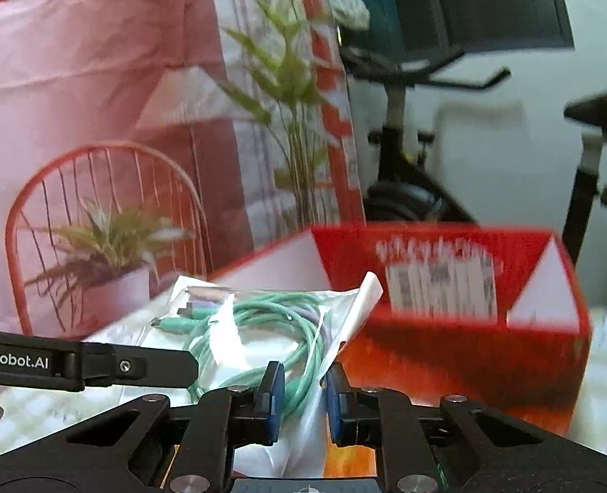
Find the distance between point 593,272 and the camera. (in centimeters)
I'd estimate 99.1 centimeters.
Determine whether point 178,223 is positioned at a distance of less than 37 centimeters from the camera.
No.
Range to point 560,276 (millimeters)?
269 millimeters.
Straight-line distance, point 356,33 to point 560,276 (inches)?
About 60.0 inches, straight-line.
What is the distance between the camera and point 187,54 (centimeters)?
Roughly 71.5 centimeters from the viewpoint.
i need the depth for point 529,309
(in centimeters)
31.8 centimeters.
